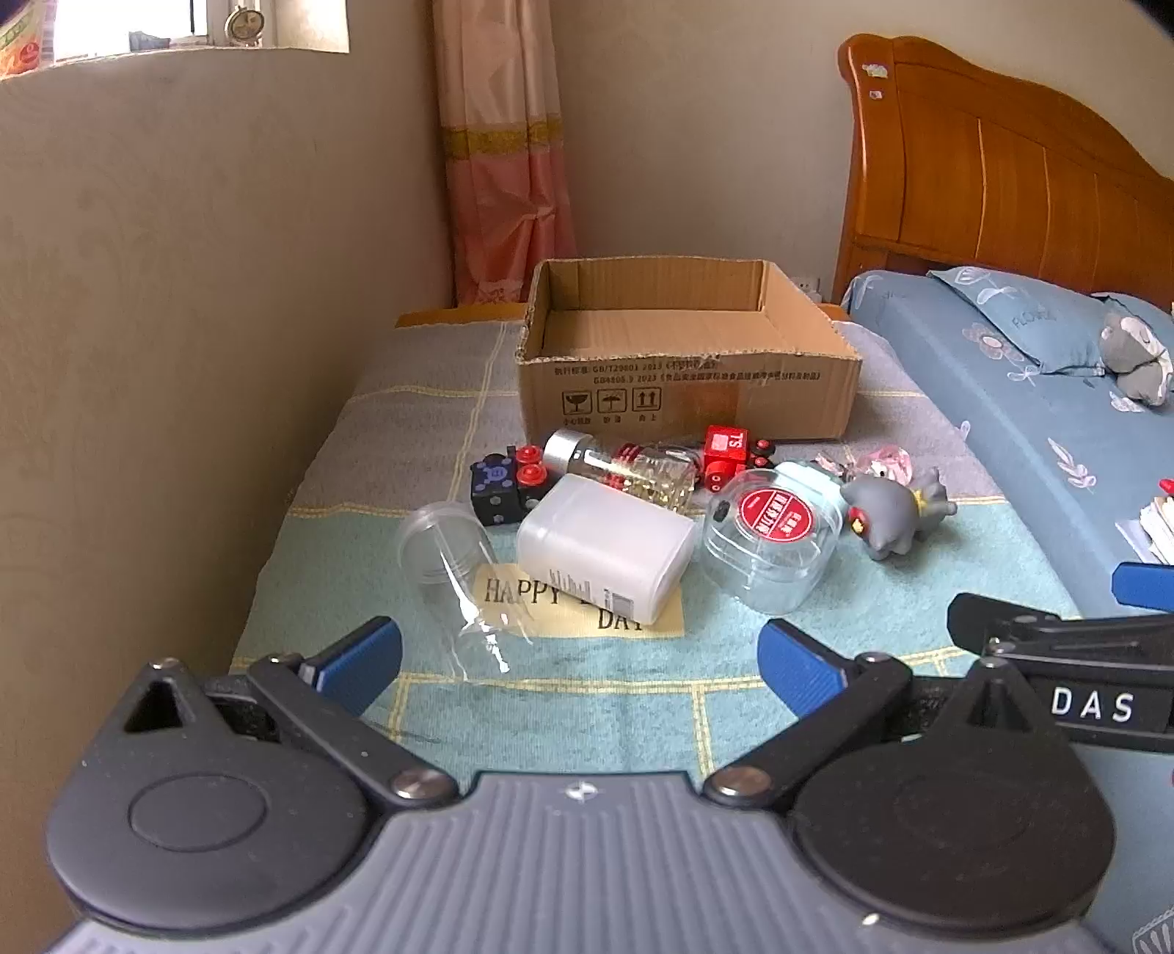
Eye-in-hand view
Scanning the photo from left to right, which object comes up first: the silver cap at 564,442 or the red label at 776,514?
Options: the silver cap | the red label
the silver cap
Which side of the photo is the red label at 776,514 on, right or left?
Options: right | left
right
